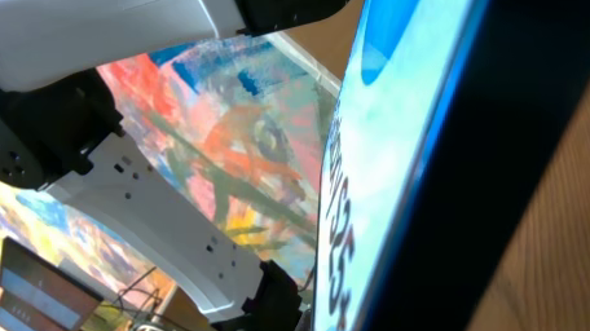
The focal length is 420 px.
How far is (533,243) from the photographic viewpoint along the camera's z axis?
0.37 meters

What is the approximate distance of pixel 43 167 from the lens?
0.998 feet

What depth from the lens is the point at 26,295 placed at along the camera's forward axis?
1830 millimetres

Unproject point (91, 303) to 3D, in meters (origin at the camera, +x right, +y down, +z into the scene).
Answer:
(-0.807, 0.550, 1.703)

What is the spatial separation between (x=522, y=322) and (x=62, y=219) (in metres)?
1.80

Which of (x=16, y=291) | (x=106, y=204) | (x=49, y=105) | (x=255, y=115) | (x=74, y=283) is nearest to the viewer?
(x=49, y=105)

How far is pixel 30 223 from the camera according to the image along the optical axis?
6.020 ft

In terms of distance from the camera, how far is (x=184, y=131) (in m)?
1.15

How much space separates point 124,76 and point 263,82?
0.37 metres

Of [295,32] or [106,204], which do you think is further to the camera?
[295,32]

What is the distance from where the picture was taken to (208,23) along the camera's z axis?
201 mm

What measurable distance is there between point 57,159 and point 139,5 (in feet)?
0.52

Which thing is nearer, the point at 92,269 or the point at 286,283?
the point at 286,283

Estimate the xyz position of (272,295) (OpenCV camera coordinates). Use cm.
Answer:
(-2.3, 13.9, 44.4)

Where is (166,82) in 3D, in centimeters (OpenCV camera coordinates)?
(-30.9, -20.1, 105.4)

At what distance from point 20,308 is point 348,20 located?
1.97 metres

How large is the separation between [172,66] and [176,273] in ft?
2.41

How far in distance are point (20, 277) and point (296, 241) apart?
1.21 m

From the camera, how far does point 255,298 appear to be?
1.400ft

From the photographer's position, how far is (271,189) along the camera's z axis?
3.932ft

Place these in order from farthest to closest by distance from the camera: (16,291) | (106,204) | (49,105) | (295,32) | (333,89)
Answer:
(16,291) → (333,89) → (295,32) → (106,204) → (49,105)

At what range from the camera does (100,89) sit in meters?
0.35

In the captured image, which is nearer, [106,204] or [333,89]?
[106,204]
